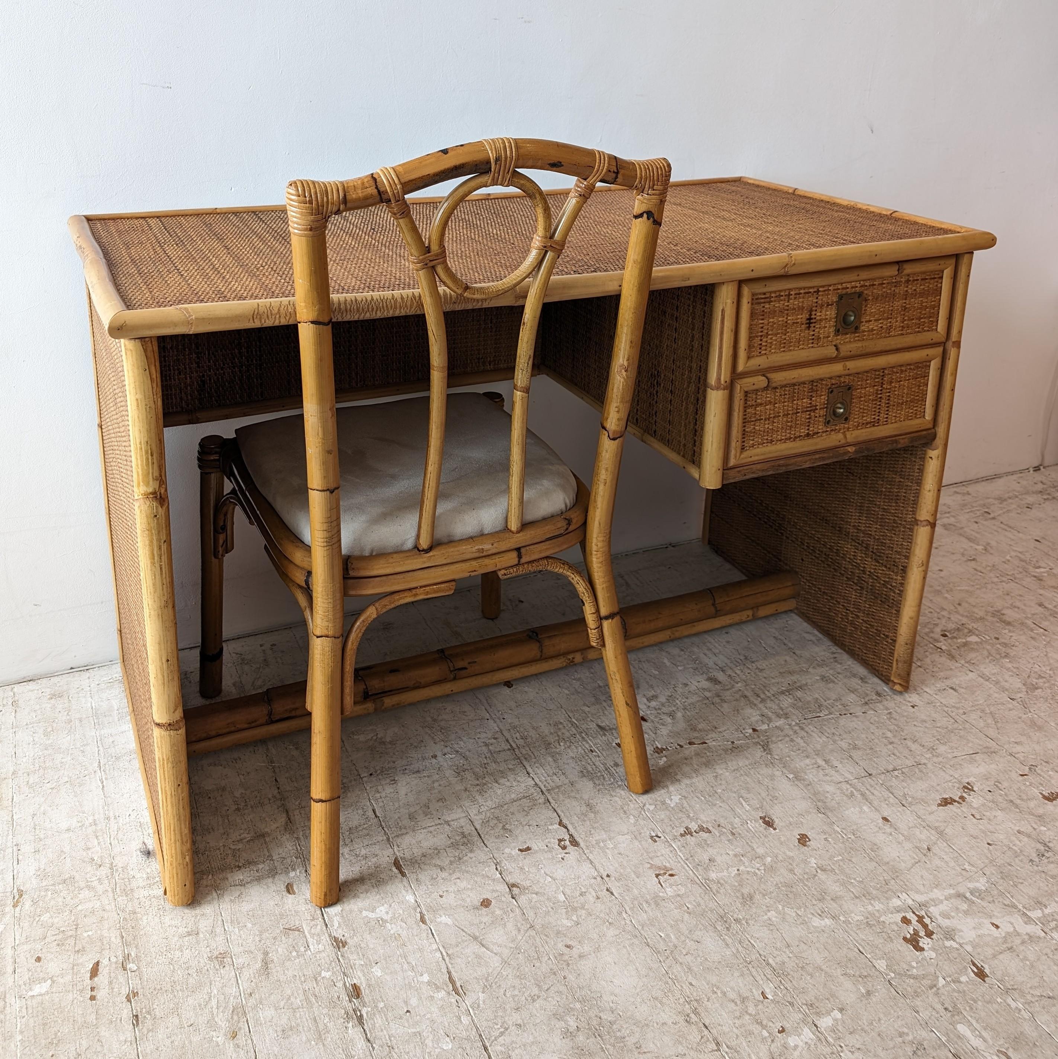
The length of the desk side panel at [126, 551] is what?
0.71 metres
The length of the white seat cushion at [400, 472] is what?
0.42 metres
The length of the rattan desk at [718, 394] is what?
1.16 metres
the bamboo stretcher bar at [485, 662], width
0.07 metres
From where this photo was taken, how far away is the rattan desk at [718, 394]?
2.16 metres
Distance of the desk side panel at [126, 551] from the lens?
2.12 metres
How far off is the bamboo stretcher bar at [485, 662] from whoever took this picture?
2.46 metres
